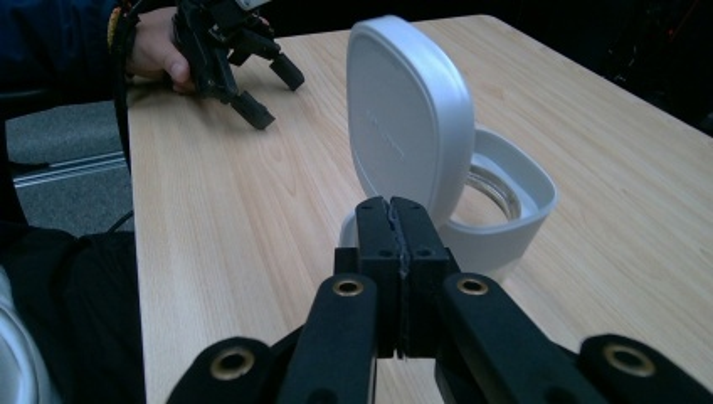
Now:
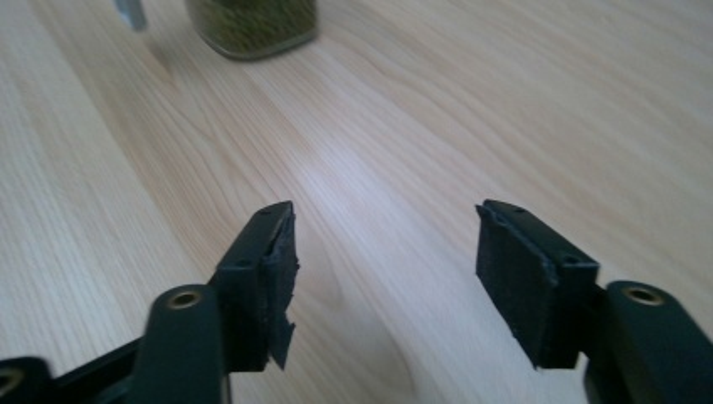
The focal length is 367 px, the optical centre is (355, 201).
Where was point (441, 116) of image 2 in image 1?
out of view
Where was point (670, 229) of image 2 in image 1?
out of view
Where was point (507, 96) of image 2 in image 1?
out of view
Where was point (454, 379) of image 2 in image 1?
out of view
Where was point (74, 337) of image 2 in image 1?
out of view
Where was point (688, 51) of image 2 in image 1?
out of view
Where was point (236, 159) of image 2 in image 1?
out of view
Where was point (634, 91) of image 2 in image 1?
out of view
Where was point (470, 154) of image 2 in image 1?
out of view
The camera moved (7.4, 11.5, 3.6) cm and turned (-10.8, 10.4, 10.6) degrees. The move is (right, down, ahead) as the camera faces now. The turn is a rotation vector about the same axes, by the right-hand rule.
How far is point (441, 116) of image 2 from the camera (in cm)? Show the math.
In image 1: out of view, so can't triangulate
Depth by eye ≈ 21.0 cm
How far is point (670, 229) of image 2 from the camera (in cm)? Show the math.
In image 1: out of view, so can't triangulate
Depth by eye ≈ 18.0 cm
